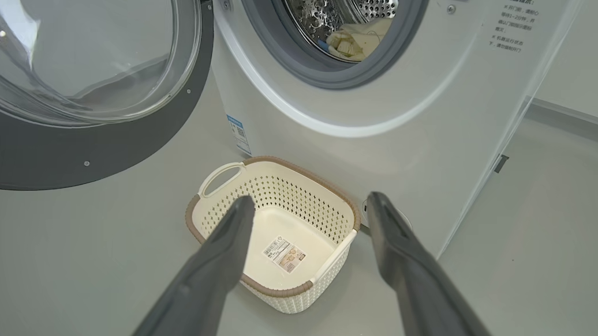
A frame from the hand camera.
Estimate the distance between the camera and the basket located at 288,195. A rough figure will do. The range from the camera to the basket located at 288,195 is 0.65 meters.
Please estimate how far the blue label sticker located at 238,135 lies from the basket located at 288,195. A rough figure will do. The basket located at 288,195 lies at a distance from the blue label sticker located at 238,135 of about 0.25 meters.
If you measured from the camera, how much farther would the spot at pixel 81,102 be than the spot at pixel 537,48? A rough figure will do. The depth of the spot at pixel 81,102 exceeds that of the spot at pixel 537,48 by 0.18 meters.
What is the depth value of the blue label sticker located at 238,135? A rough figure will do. The blue label sticker located at 238,135 lies at roughly 0.79 meters from the camera.
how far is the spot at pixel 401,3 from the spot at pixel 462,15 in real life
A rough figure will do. The spot at pixel 462,15 and the spot at pixel 401,3 are 0.07 meters apart.
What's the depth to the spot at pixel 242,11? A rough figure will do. The picture puts the spot at pixel 242,11 at a depth of 0.51 meters.
